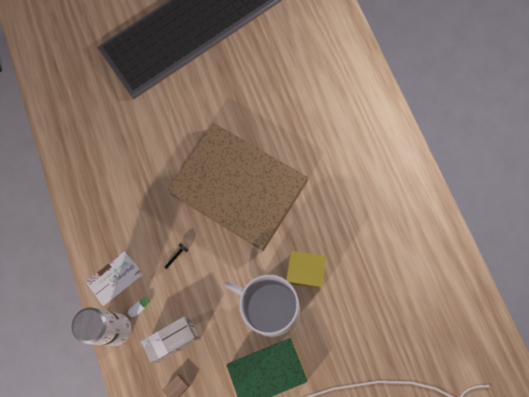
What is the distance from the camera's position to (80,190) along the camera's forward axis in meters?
1.082

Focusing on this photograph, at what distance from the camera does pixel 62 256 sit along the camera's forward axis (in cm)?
173.8

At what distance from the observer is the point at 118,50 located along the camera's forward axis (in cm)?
113.0

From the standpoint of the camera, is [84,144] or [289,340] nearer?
[289,340]

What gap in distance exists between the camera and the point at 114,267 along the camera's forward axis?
40.89 inches

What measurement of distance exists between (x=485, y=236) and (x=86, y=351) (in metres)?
1.151

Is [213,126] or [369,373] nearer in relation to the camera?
[369,373]

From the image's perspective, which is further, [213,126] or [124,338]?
[213,126]

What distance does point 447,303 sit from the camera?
979 mm

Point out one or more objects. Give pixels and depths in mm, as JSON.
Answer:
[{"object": "block", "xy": [176, 387], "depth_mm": 959}, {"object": "mug", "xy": [268, 305], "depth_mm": 997}]

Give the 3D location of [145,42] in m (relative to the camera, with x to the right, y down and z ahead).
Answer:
(-0.225, -0.294, 1.130)

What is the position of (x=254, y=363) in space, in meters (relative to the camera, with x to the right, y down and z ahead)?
(-0.016, 0.259, 0.942)

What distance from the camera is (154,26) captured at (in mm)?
1137

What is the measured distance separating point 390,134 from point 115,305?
1.849ft

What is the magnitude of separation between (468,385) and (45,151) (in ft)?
2.744

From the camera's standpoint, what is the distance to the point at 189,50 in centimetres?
111.8

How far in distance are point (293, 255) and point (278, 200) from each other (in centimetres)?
9.7

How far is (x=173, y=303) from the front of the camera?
1015 millimetres
